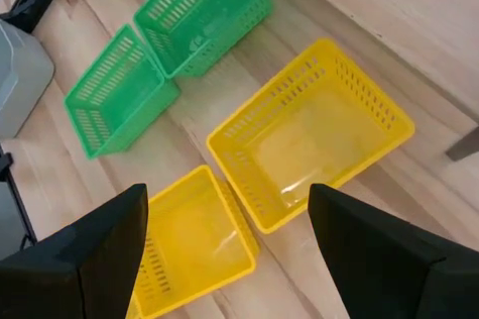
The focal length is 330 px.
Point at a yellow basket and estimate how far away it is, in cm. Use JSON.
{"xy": [320, 123], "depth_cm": 33.5}
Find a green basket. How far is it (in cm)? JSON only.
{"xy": [210, 2], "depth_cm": 42.7}
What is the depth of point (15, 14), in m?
0.614
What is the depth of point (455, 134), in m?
0.280
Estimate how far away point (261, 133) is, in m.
0.367
